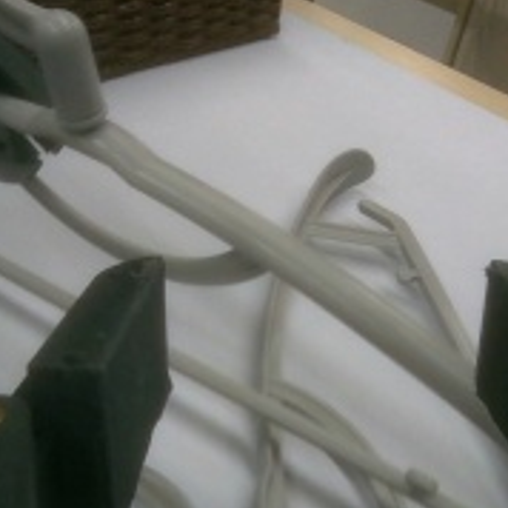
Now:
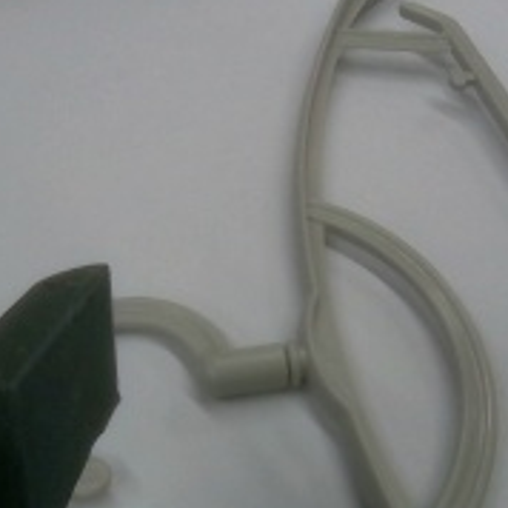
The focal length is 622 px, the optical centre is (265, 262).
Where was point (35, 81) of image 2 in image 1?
[37, 239]
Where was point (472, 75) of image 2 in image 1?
[416, 273]
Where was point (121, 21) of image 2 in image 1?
[118, 190]
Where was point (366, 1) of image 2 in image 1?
[331, 193]
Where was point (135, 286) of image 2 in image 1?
hidden
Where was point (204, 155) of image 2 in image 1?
[181, 325]
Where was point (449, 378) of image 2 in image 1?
out of view
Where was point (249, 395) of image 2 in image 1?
out of view
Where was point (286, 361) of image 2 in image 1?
out of view
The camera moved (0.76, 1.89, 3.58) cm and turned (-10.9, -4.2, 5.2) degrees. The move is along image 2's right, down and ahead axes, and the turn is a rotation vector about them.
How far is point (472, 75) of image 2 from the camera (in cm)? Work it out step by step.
Match in image 1: (416, 273)
Lens distortion: small
Without the rotation = (416, 273) rotated by (10.9, 4.2, -5.2) degrees = (463, 136)
Shift in y = 136 - 75 = 61 px
Pixels from centre = 136 - 262 = -126 px
Depth = (focal length * move down - pixels from centre * move ahead) / shift = (622 * 1.89 - (-126) * 3.58) / 61 = (1175.58 - (-451.08)) / 61 = 1626.66 / 61 = 26.7 cm
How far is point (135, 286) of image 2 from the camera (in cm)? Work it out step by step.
Match in image 1: hidden, so can't triangulate
Depth ~ 20.0 cm
